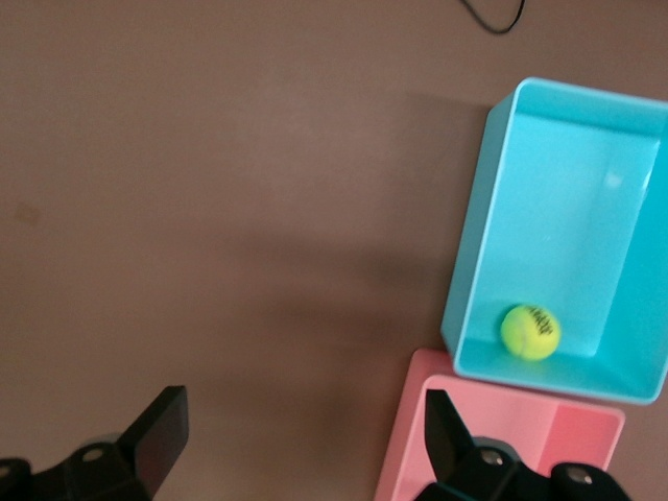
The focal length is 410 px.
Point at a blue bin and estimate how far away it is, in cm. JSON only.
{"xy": [565, 235], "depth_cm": 51.9}
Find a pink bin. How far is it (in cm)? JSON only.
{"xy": [553, 430], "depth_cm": 55.9}
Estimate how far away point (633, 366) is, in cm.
48.3
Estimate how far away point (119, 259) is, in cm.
52.6
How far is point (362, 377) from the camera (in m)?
0.555
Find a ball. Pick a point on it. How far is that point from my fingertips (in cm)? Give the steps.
Where the fingertips would meet: at (309, 399), depth ~ 16.4 cm
Ball: at (529, 329), depth ~ 49.0 cm
Forward = object depth - fingertip depth = 49.0 - 16.4 = 32.6 cm
Right of the fingertips ~ 24.6 cm
Down from the fingertips ~ 3.4 cm
Total distance = sqrt(forward**2 + right**2 + down**2) = sqrt(32.6**2 + 24.6**2 + 3.4**2) = 41.0 cm
